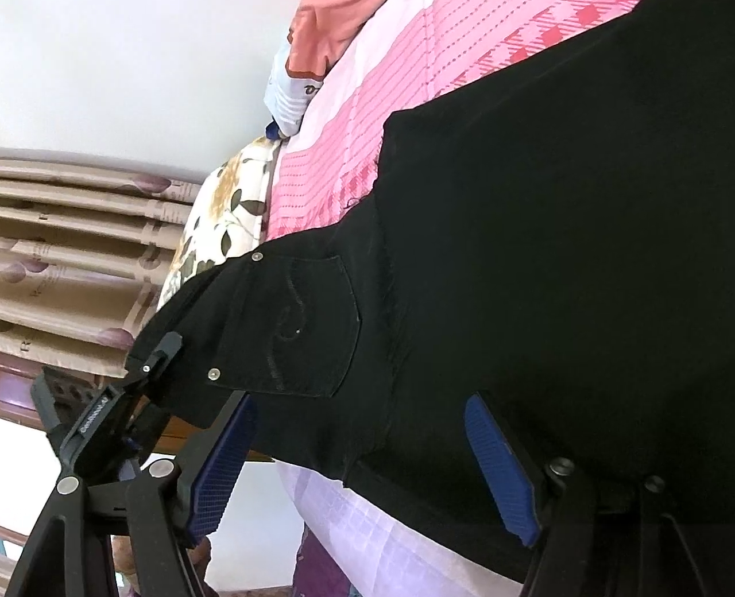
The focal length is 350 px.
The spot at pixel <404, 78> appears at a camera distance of 263 millimetres.
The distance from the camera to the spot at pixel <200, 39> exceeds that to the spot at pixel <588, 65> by 451 millimetres.
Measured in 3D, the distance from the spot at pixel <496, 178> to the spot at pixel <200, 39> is 771 millimetres.
